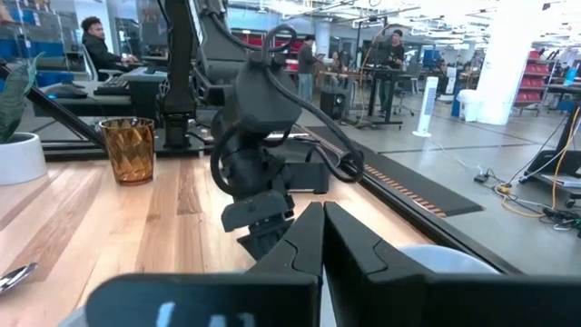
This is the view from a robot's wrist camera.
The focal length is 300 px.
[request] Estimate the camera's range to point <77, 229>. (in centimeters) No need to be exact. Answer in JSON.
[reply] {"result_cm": 41}
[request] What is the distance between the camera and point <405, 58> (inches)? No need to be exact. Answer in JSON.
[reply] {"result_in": 180}
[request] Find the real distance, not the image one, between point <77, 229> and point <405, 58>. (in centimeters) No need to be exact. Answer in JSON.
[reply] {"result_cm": 498}
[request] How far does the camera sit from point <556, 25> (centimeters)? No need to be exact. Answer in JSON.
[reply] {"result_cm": 453}
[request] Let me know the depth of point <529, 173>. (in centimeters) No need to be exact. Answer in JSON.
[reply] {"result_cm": 295}
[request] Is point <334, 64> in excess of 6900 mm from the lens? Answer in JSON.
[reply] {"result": false}
